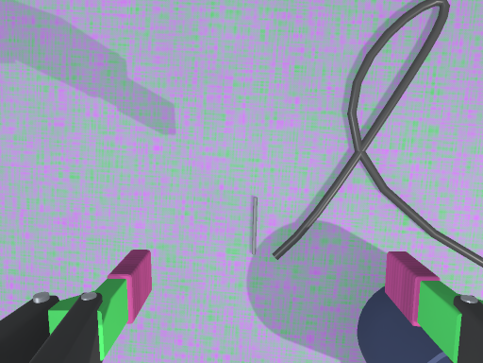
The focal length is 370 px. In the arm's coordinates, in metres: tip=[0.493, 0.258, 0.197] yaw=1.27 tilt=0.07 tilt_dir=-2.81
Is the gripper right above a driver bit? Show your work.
Driver bit: at (254, 225)
Where the gripper would land: (264, 215)
Gap right in the picture ≈ -0.009 m
Gap up in the picture ≈ -0.007 m
Picture right, in the arm's axes = (cos(yaw), sin(yaw)) = (cos(1.27), sin(1.27)) = (0.296, 0.955)
Picture up, in the arm's axes = (-sin(yaw), cos(yaw)) = (-0.955, 0.296)
Move = gap right · picture right + gap up · picture up = -0.009 · (0.296, 0.955) + (-0.007) · (-0.955, 0.296) = (0.004, -0.011) m
New position = tip + move = (0.493, 0.258) + (0.004, -0.011) = (0.497, 0.247) m
Length of the move = √(0.004² + (-0.011)²) = 0.012 m
Lined up (within 0.02 m)? 0.012 < 0.02, so yes
